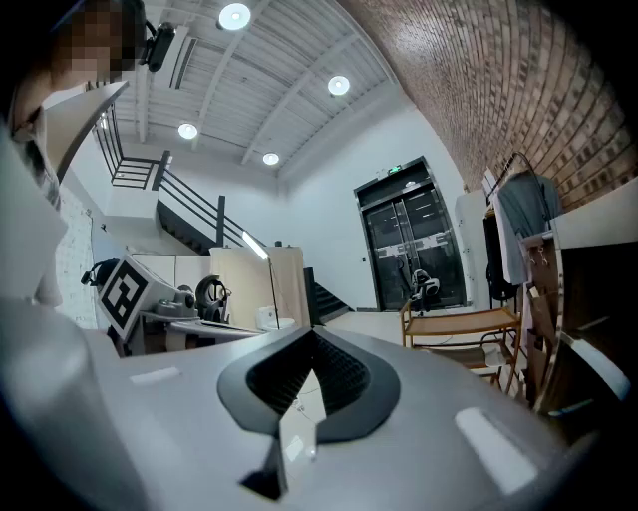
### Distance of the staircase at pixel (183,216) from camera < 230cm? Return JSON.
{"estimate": false}

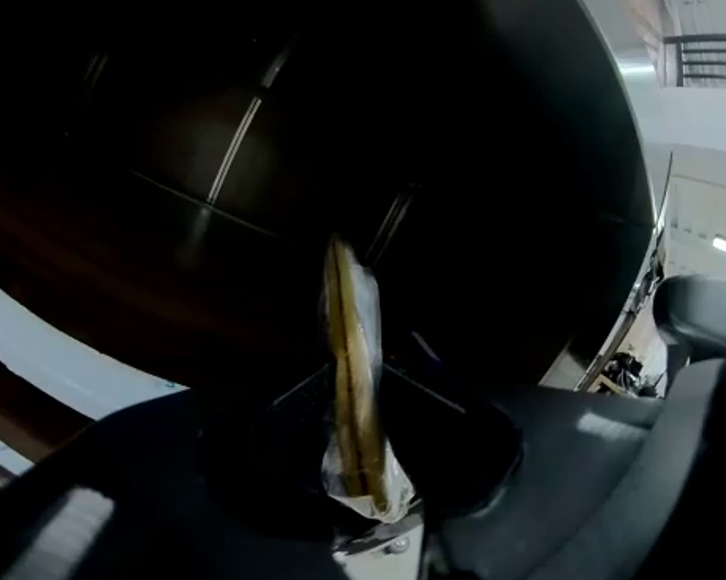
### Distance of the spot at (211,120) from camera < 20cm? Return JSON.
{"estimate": false}

